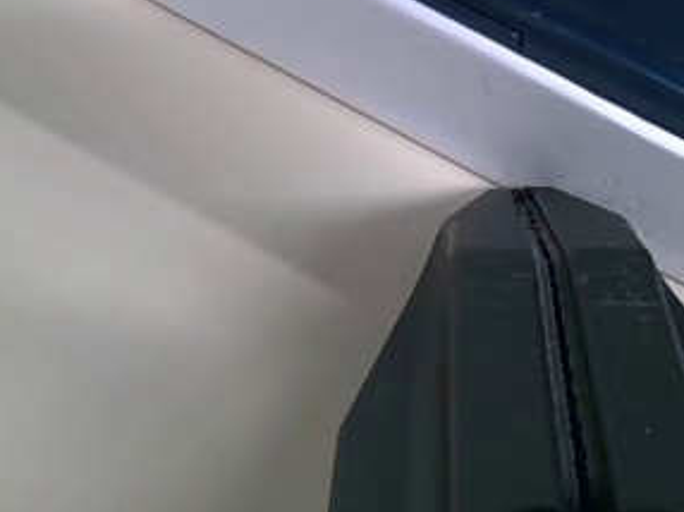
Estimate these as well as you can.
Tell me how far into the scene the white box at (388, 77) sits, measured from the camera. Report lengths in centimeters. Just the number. 9.7
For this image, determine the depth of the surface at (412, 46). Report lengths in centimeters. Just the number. 9.1
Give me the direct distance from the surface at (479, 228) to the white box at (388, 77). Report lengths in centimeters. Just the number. 2.5
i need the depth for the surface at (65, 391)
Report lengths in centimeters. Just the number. 9.6
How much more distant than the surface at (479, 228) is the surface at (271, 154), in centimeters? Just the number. 2.4
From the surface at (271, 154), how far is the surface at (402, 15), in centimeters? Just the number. 2.3
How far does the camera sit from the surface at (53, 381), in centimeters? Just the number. 9.6
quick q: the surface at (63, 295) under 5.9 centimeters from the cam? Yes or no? No.
